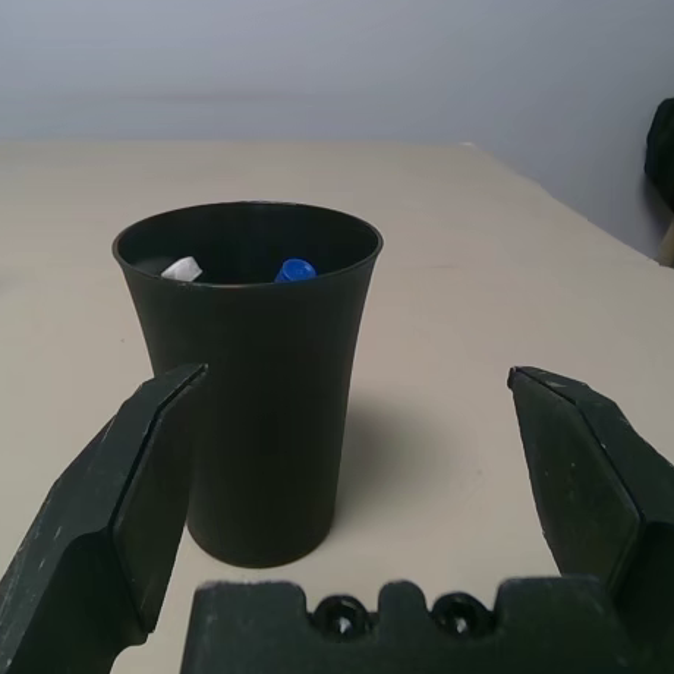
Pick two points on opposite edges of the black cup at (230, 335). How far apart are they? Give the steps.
Physical span ≈ 12.8 cm
Edges: (194, 539), (255, 203)
Apparent span = sqrt((255 - 194)^2 + (539 - 203)^2) = 341 px
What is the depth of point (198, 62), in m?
1.240
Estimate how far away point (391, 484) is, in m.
0.249
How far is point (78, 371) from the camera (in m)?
0.328
